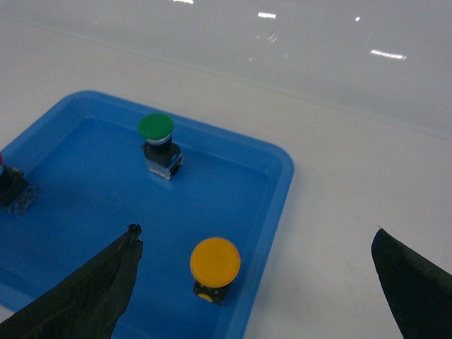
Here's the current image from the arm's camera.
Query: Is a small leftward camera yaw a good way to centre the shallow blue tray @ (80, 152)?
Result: Yes.
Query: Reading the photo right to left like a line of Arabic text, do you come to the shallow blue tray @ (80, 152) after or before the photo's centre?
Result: After.
